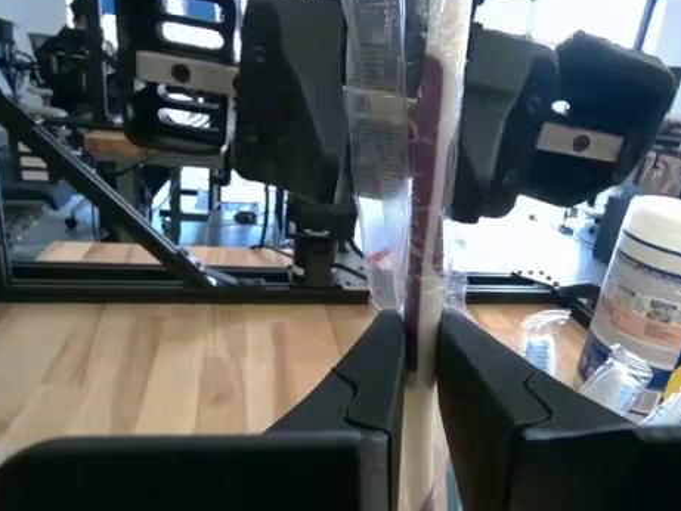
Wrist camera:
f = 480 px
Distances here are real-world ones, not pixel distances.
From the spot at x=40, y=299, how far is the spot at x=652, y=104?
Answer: 0.607 m
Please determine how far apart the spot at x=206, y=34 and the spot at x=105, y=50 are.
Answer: 1.650 m
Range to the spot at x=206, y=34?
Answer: 0.170 m
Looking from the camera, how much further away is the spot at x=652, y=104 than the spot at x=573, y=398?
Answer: 0.093 m
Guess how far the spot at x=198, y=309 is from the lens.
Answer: 0.582 m
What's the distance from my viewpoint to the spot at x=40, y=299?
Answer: 0.563 m
